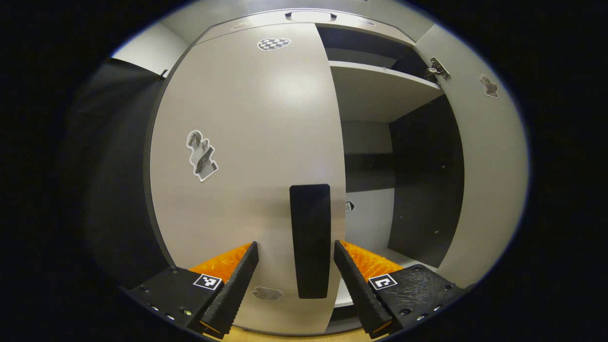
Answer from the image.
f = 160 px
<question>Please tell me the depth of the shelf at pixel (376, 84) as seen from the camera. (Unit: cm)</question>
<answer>21.9 cm from the camera.</answer>
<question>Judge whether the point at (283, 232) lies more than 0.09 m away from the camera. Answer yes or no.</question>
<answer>Yes</answer>
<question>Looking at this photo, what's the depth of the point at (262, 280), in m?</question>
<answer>That's 0.151 m.</answer>
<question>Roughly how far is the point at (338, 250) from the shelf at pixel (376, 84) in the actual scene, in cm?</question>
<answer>29.0 cm</answer>
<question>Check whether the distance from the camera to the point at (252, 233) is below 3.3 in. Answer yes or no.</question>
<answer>No</answer>
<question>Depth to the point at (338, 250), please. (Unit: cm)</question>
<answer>The depth is 12.9 cm.</answer>
